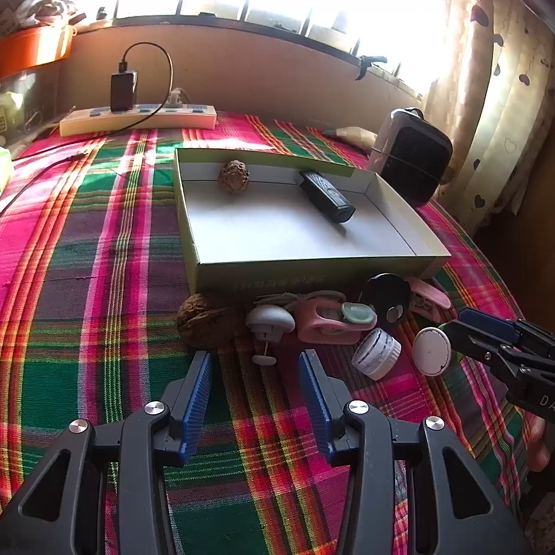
From the camera's view, which of right or left makes the statement 'the walnut lies to the ___ of the black disc' true? Left.
Which direction, left or right, would you tug the grey heater to get it nearer the middle of the image? Left.
So that the arms' paths don't cross, which object should the left-hand arm in the image handle, the walnut or the black disc? The walnut.
On a mirror-reversed display of this view, which side of the black remote would the charger show up on, left or right? Right.
If a banner gradually covered the image from the top down, which of the white cap near (377, 353) or the grey heater would be hidden first? The grey heater.
If you guide a person sharing the camera's view toward the charger by clock directions, with 12 straight ahead, is it closer to 3 o'clock or 9 o'clock? 9 o'clock.
